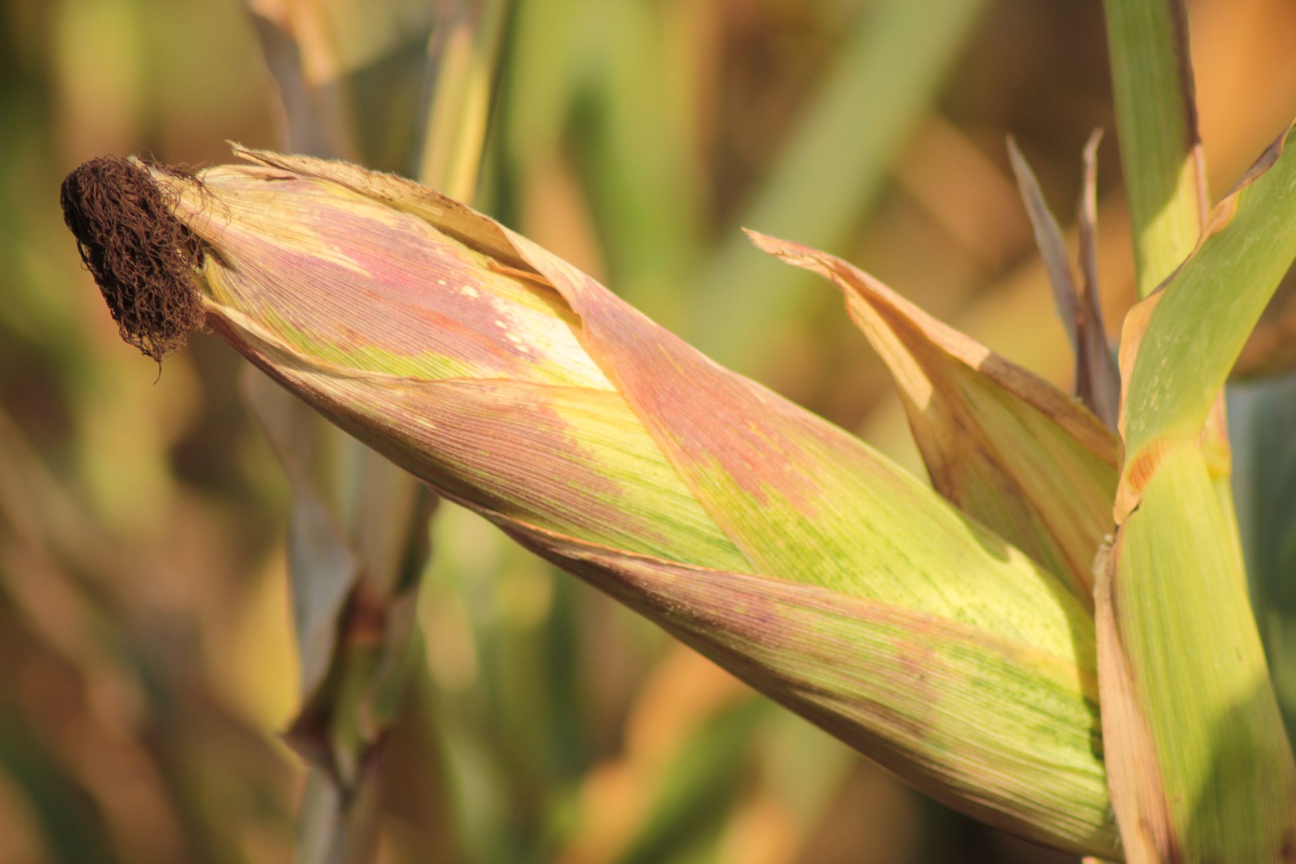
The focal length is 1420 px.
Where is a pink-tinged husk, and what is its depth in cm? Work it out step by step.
Pixel: (665, 480)
Edges: (166, 175), (1105, 790)
Span in pixels = sqrt((1105 - 166)^2 + (790 - 175)^2) = 1122 px
True span: about 21.0 cm
Distance = focal length * true span / span in pixels = 1420 * 21.0 / 1122 = 26.6 cm
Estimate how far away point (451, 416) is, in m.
0.26
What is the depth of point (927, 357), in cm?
30.3
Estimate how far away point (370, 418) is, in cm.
25.5
